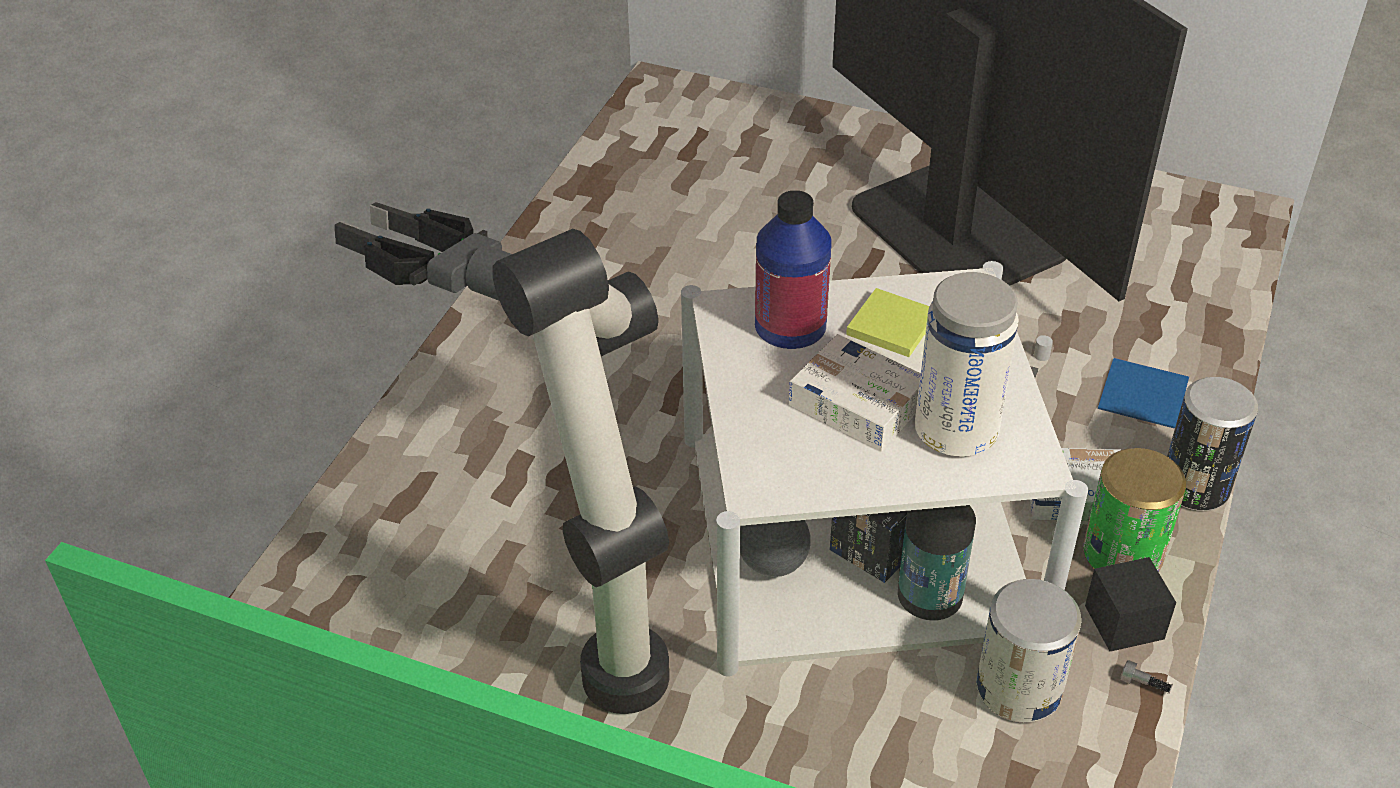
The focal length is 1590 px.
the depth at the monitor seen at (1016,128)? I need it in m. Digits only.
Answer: 1.66
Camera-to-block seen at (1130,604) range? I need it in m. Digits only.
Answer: 1.38
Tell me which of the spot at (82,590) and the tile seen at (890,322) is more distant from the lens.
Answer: tile seen at (890,322)
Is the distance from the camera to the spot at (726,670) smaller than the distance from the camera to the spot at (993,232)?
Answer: Yes
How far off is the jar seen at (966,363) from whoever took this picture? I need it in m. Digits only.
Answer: 1.23
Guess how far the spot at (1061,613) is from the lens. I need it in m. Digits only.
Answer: 1.30
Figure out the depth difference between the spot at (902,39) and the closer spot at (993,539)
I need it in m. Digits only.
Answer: 0.29
